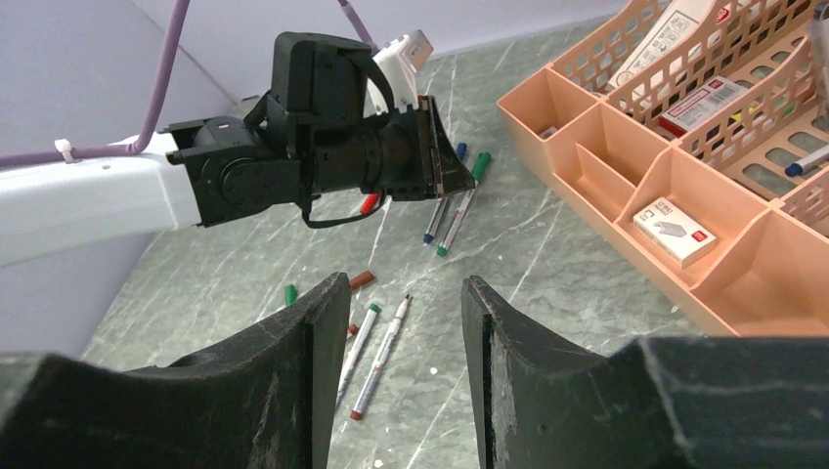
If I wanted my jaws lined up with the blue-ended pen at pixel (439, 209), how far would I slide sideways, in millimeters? Probably 25 mm to the right.
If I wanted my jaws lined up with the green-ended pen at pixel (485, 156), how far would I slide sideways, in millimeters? Probably 80 mm to the right.
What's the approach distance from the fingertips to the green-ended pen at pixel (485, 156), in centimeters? Still 31 cm.
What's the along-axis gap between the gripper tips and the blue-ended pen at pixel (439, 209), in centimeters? 26 cm or so.
